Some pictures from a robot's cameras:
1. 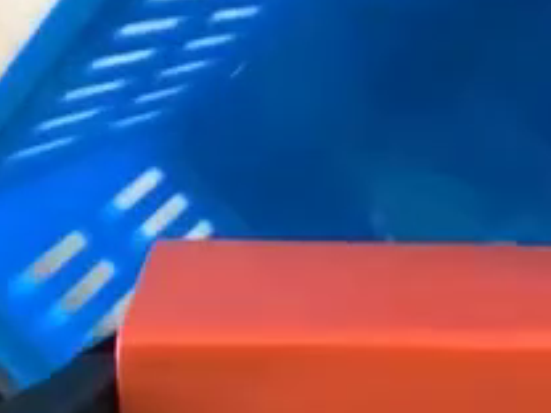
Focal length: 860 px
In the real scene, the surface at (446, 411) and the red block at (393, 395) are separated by 0.2 inches, point to point.
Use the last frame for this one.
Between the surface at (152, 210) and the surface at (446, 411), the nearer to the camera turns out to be the surface at (446, 411).
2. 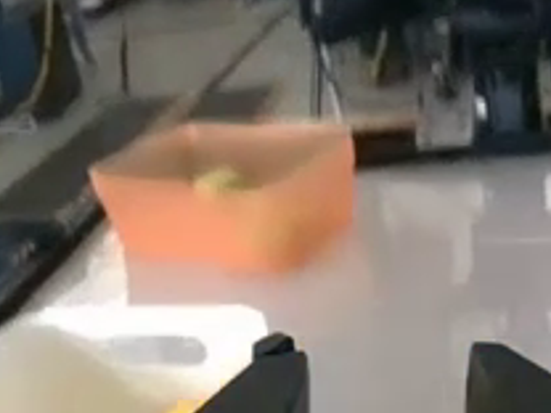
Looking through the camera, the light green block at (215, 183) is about 24.2 inches away.
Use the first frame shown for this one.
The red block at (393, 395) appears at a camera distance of 3.4 inches.
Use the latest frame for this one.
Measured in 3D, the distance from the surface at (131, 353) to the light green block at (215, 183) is 8.1 inches.
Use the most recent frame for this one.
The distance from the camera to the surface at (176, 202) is 23.9 inches.
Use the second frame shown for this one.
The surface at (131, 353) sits 17.0 inches from the camera.
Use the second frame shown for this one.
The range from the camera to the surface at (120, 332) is 16.6 inches.
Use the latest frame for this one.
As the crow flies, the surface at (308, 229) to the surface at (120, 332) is 7.4 inches.
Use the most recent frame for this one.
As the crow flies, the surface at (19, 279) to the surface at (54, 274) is 1.0 inches.
